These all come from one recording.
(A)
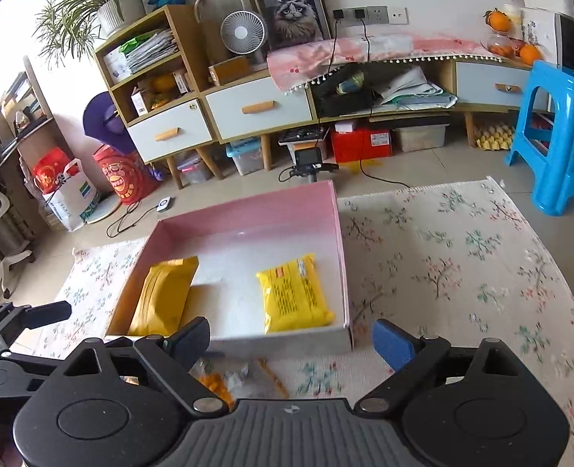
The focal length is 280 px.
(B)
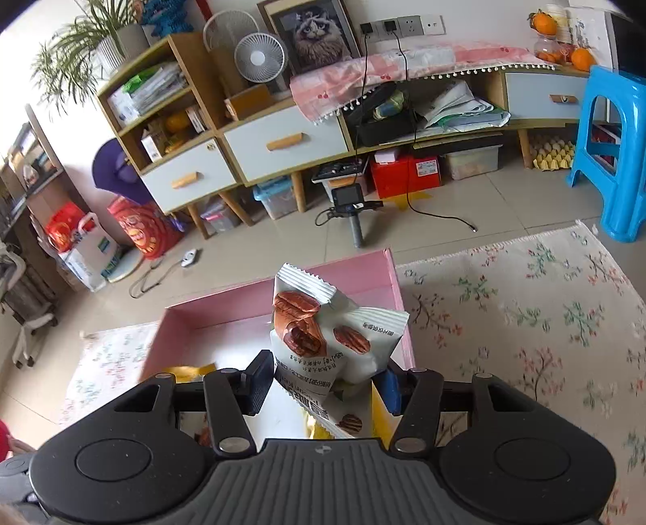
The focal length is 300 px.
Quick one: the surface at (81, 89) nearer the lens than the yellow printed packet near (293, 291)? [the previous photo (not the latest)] No
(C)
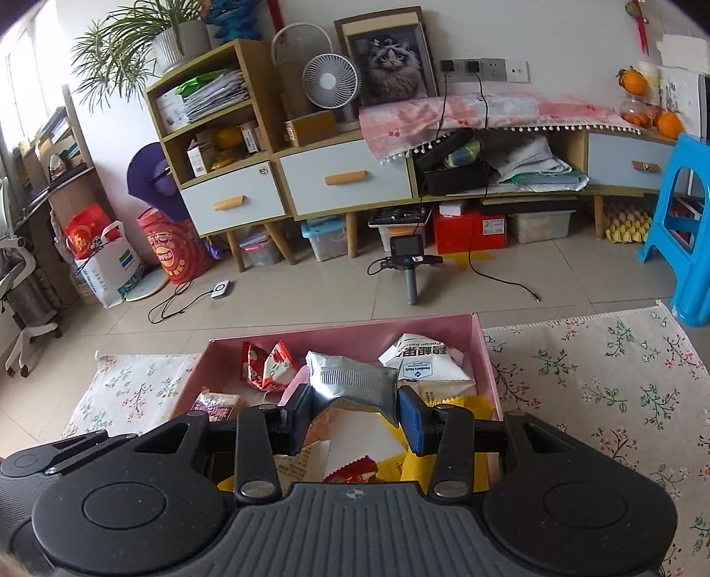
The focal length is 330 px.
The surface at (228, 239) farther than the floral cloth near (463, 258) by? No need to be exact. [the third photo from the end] Around 5 in
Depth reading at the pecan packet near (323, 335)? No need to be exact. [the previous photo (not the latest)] Around 4 in
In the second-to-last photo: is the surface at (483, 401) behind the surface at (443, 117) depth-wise No
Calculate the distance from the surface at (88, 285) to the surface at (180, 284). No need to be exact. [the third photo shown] Around 27 in
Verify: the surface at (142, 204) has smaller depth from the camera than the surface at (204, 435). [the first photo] No
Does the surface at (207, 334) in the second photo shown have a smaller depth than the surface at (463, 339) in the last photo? No
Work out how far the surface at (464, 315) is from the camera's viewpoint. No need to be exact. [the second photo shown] Around 9 in
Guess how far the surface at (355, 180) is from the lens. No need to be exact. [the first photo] Around 39 in
